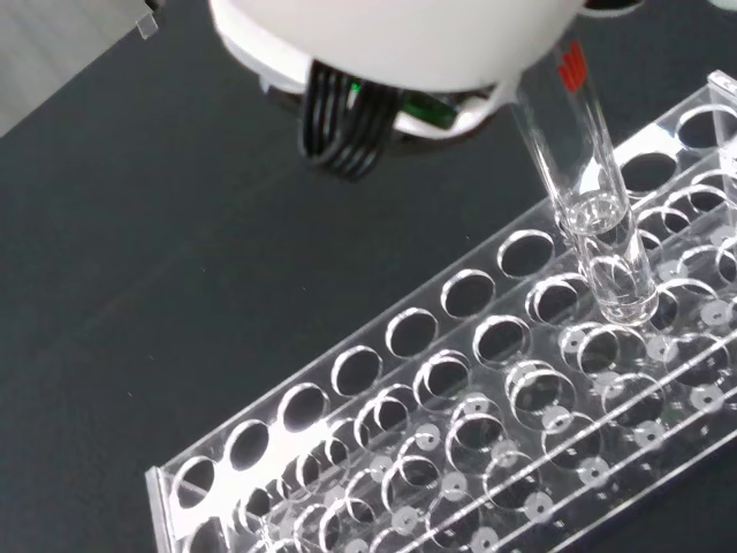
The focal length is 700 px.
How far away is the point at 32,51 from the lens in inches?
41.24

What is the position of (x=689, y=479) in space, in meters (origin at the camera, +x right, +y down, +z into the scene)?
(0.109, 0.070, 0.245)

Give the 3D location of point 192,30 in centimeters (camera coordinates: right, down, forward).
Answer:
(-15.5, -21.4, 61.3)

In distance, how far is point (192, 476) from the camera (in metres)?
0.26

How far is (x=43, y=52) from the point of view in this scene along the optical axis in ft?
3.44

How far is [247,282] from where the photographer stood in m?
0.41

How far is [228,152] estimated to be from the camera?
1.595 ft

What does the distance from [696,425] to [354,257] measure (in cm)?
18.8

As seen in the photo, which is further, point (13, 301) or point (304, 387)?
point (13, 301)

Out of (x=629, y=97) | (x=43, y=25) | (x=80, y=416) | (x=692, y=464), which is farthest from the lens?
(x=43, y=25)

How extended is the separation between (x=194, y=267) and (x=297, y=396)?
0.20 m

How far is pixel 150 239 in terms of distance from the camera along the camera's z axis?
47.4 cm

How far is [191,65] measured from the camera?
580 mm

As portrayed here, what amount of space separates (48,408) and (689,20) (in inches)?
16.41

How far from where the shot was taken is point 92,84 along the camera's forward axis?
647 millimetres

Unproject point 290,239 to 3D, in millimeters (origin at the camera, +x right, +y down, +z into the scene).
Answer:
(-47, -22, 408)

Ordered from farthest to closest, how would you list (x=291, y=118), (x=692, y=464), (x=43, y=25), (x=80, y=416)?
(x=43, y=25) > (x=291, y=118) > (x=80, y=416) > (x=692, y=464)

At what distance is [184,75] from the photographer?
1.888 feet

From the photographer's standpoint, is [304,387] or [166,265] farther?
[166,265]

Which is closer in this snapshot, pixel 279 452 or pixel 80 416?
pixel 279 452

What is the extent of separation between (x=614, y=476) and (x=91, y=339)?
32.5 cm

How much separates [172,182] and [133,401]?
0.17 metres

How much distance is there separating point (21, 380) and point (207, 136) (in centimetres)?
20.6
